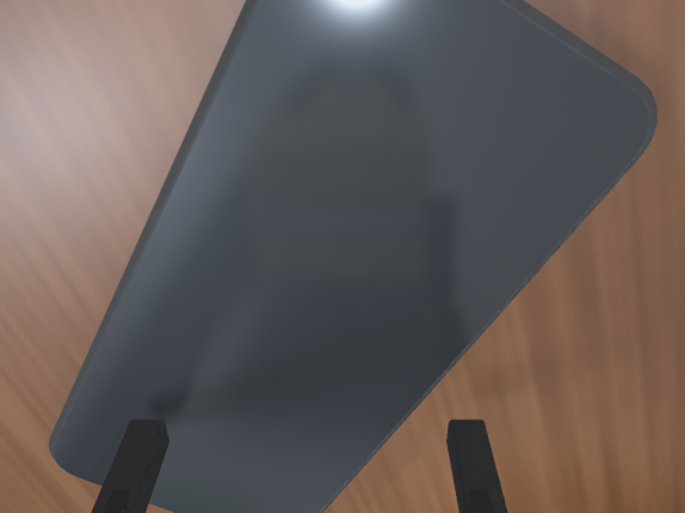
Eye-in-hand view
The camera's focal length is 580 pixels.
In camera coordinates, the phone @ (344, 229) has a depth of 104 mm.
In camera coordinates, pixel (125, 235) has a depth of 116 mm.
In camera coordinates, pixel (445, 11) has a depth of 85 mm.
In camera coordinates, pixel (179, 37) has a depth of 96 mm.
